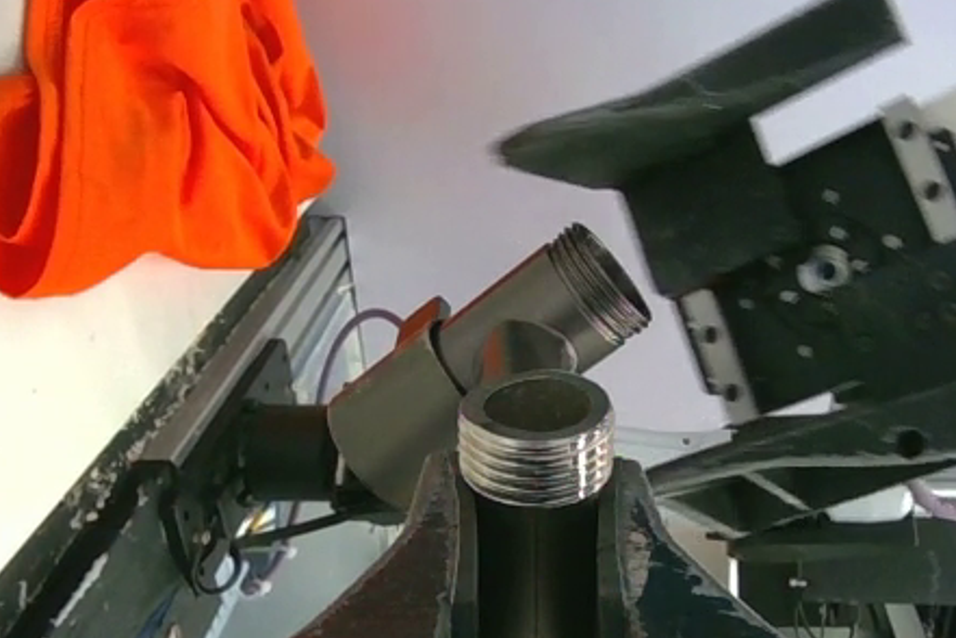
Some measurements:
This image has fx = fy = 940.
(1) Across, is the threaded fitting at (534, 415) bigger than 1.7 in? (yes/no)
Solution: no
(2) Of the two, the threaded stub at (610, 304) and the threaded fitting at (534, 415), which is closest to the camera?
Solution: the threaded fitting
(3) Quick check: how far is the threaded stub at (610, 304) from the threaded fitting at (534, 415)? Roughly is fine.
Solution: 3 in
